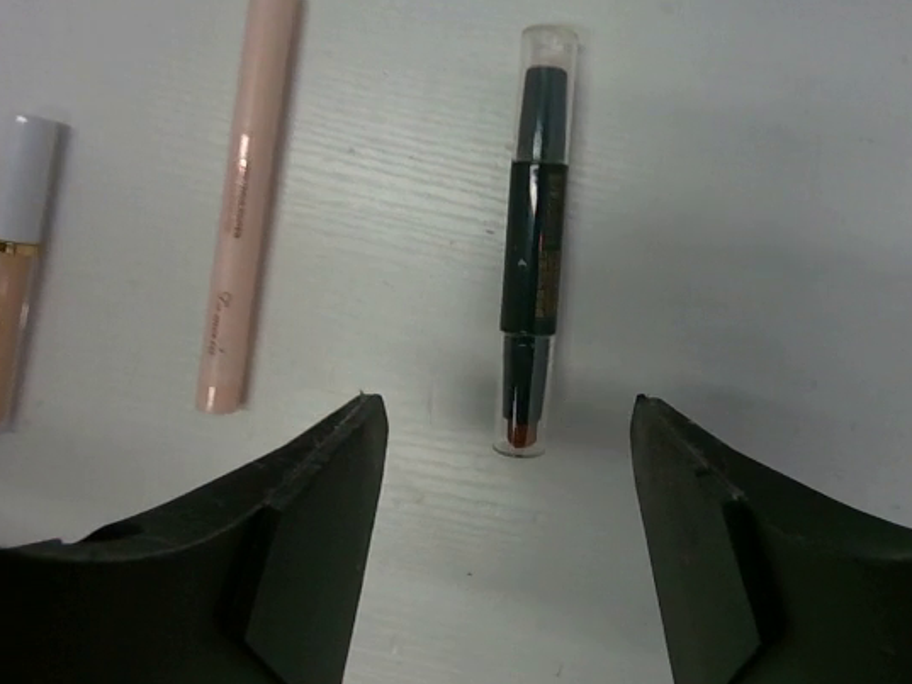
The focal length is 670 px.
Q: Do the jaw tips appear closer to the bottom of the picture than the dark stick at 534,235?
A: Yes.
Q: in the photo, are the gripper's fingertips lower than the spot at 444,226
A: Yes.
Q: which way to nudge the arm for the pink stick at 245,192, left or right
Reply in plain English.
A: In the photo, the pink stick at 245,192 is found to the left of the gripper.
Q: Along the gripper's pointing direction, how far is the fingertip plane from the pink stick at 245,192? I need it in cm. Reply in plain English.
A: To be level with the pink stick at 245,192, the gripper must still advance 7.9 cm.
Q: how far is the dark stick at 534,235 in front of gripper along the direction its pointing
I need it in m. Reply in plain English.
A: The forward offset of the dark stick at 534,235 from the gripper's fingertips along the gripper's axis is 0.058 m.
